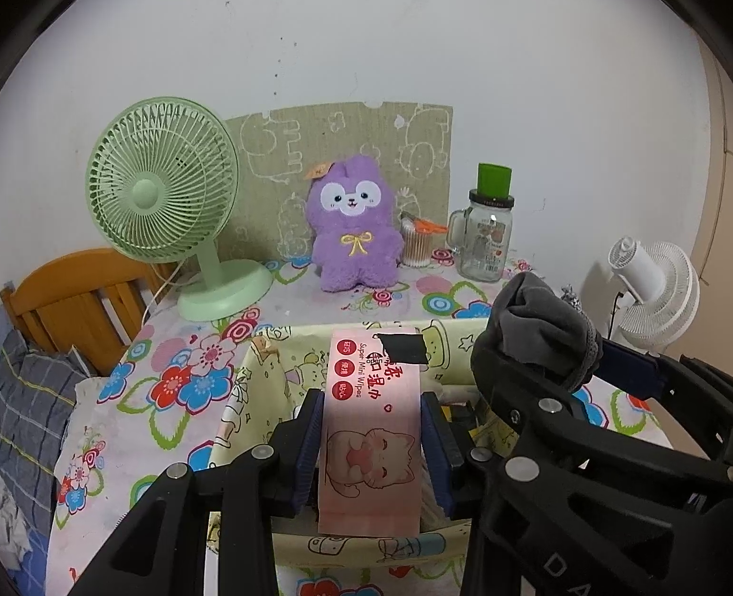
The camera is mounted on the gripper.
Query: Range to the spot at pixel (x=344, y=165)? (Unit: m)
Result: Estimated at 0.448 meters.
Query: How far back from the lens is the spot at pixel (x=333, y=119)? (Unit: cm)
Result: I'd say 42.5 centimeters.
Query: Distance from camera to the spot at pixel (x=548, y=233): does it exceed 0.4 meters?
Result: Yes.
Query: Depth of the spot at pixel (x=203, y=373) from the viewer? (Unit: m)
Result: About 0.299 meters from the camera.
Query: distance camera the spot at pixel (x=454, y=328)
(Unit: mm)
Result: Roughly 209 millimeters from the viewpoint.
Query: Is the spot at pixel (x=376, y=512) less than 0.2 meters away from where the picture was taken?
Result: Yes.
